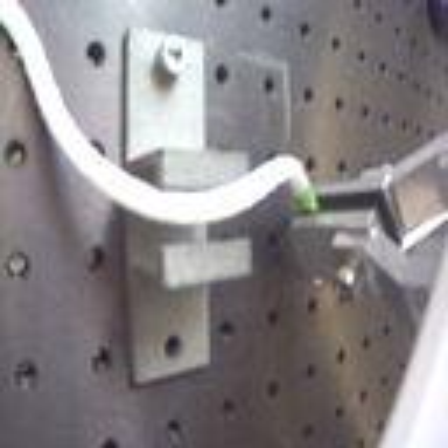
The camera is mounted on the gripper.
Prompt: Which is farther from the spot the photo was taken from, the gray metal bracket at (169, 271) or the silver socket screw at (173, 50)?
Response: the silver socket screw

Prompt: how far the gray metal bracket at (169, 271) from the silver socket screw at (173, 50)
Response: 0.058 m

